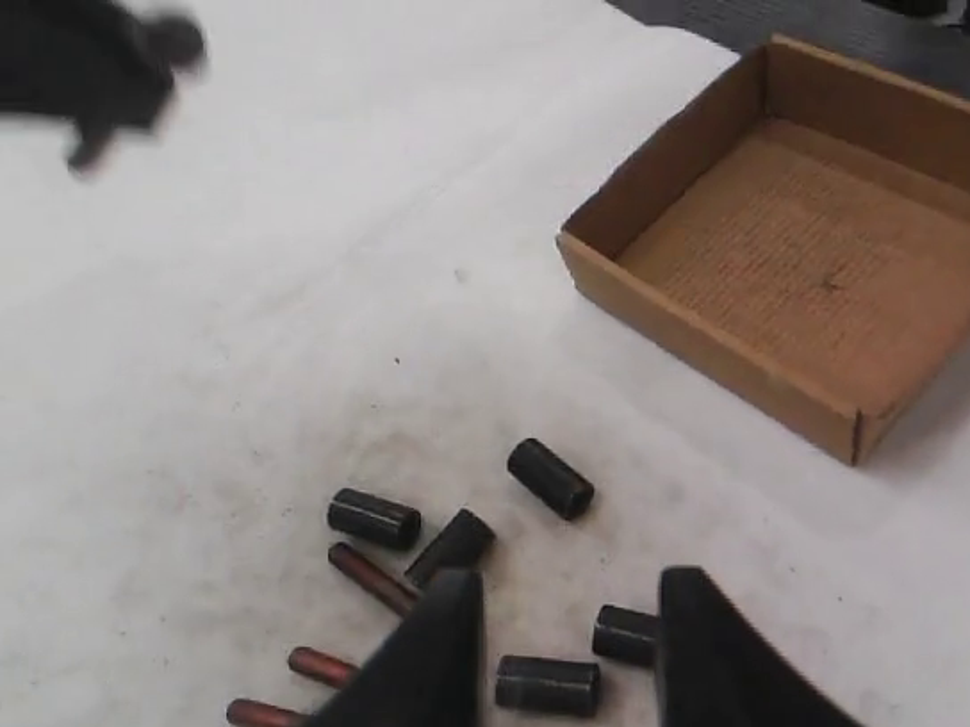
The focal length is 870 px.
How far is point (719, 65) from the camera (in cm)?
46.7
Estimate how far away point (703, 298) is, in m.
0.386
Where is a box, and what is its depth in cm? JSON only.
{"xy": [840, 250], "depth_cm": 38.6}
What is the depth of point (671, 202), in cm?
42.0
